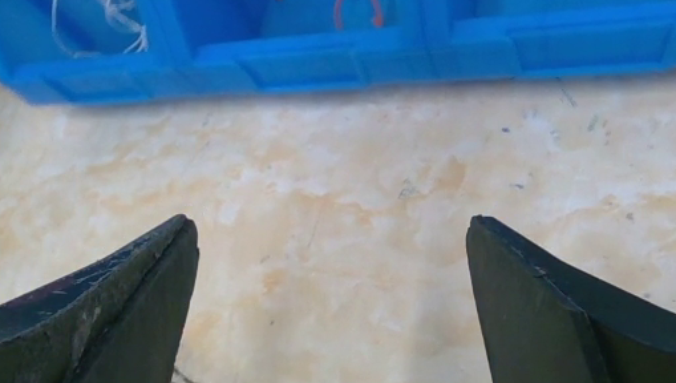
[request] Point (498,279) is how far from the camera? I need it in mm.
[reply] 122 millimetres
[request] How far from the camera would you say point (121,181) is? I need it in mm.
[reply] 391 millimetres
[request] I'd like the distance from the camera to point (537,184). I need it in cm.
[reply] 29.0 centimetres
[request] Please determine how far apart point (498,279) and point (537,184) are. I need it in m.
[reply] 0.182 metres
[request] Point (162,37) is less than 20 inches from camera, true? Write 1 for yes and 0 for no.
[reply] 1
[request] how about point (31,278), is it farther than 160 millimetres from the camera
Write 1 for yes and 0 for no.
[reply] 1
